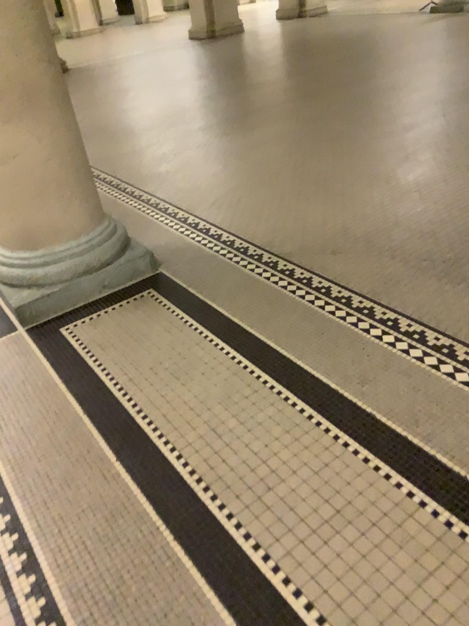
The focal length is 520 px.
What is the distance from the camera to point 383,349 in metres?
1.97

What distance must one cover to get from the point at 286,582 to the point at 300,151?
3.43m

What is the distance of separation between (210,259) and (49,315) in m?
0.87

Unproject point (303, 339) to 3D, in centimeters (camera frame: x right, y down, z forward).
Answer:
(28, 14, 208)

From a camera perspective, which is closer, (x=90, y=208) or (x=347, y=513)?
(x=347, y=513)

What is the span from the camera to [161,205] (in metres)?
3.53

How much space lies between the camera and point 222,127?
4988 mm

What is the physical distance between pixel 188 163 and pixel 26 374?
257cm

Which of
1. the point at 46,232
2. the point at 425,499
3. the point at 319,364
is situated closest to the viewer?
the point at 425,499

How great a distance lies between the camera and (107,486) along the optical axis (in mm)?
1583

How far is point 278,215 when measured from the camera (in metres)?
3.13

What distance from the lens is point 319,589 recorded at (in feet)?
4.06

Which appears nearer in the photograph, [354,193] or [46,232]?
[46,232]

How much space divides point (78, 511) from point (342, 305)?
1.33 metres

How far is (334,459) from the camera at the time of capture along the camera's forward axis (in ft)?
5.11

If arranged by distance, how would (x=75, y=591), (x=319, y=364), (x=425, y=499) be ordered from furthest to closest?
1. (x=319, y=364)
2. (x=425, y=499)
3. (x=75, y=591)

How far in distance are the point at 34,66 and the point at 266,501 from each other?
6.17 feet

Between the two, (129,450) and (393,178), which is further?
(393,178)

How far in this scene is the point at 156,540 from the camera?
1405mm

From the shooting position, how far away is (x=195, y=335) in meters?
2.20

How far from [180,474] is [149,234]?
6.13 feet

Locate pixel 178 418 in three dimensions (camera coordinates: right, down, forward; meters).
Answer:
(-0.19, 0.39, 1.79)

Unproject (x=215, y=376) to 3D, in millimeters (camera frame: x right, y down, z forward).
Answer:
(-70, 266, 1953)
